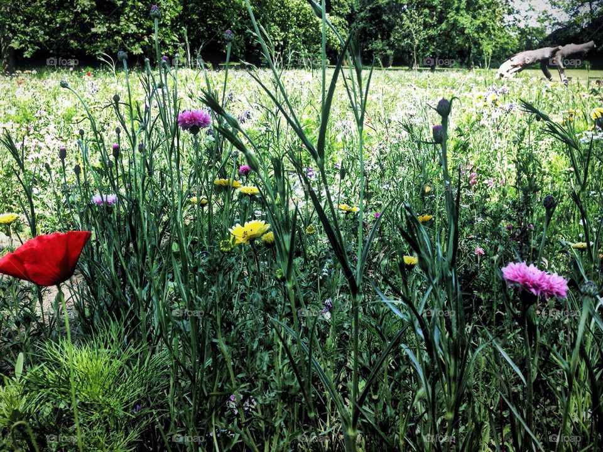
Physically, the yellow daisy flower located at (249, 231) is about 4 centimeters in length.
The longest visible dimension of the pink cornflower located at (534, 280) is 5 centimeters.
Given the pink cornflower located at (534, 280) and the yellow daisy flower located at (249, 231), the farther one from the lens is the yellow daisy flower.
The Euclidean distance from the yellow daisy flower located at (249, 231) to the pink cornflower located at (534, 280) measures 27 centimeters.
